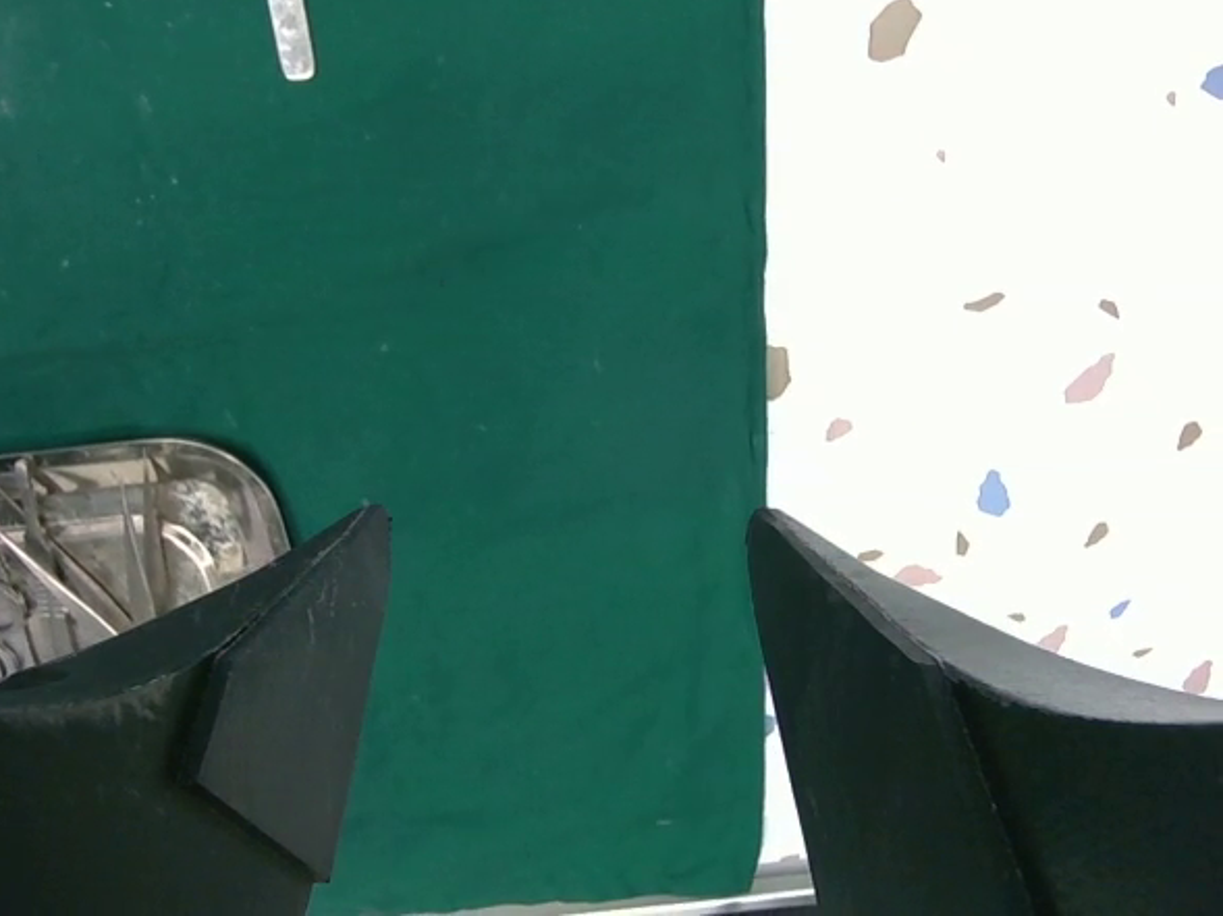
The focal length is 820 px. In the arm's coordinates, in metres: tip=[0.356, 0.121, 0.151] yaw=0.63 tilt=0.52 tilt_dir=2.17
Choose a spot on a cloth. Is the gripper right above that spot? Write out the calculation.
Cloth: pixel (445, 277)
Where the gripper would land: (563, 343)
Gap right in the image: about -0.039 m
Gap up in the image: about 0.023 m
Image right, in the arm's axes = (cos(yaw), sin(yaw)) = (cos(0.63), sin(0.63)) = (0.808, 0.589)
Image up, in the arm's axes = (-sin(yaw), cos(yaw)) = (-0.589, 0.808)
Move = gap right * image right + gap up * image up = -0.039 * (0.808, 0.589) + 0.023 * (-0.589, 0.808) = (-0.045, -0.004) m
Target = tip + move = (0.356, 0.121) + (-0.045, -0.004) = (0.311, 0.117) m
Length of the move = sqrt((-0.045)^2 + (-0.004)^2) = 0.045 m
Lined up (within 0.02 m)? 0.045 >= 0.02, so no
